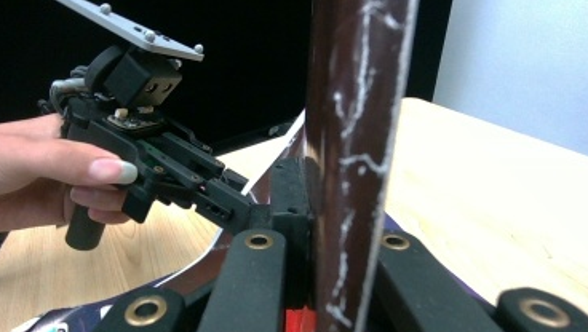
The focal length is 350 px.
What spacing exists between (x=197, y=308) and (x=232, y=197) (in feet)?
0.443

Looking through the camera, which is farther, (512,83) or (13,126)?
(512,83)

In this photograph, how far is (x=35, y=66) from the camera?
0.967 metres

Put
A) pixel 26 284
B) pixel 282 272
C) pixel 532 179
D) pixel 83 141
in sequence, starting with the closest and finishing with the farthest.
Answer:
pixel 282 272 < pixel 83 141 < pixel 26 284 < pixel 532 179

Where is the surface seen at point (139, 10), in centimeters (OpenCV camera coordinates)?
(-49.0, -49.5, 107.0)

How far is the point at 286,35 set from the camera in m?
1.443

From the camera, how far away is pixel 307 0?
141.4cm

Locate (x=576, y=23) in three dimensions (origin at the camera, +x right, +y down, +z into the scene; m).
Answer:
(0.943, -0.480, 1.203)

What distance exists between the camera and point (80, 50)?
1.013 metres

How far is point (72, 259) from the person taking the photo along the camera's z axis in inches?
11.89

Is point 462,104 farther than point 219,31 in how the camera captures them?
Yes

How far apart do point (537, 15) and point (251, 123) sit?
3.808 feet

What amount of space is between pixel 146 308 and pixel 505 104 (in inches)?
67.90

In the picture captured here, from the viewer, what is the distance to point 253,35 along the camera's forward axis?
135.4 cm

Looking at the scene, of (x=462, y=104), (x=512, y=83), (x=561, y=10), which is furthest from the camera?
(x=462, y=104)

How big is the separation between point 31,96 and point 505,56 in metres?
1.707

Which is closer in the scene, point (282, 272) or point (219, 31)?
point (282, 272)

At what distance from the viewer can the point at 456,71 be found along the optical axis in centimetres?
162.9

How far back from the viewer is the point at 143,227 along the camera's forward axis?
336 mm

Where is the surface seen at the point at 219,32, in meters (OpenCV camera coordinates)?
(-0.276, -0.494, 1.268)

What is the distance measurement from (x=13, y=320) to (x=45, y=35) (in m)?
0.987

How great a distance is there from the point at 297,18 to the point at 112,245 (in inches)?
52.00

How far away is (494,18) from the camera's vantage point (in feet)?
4.632
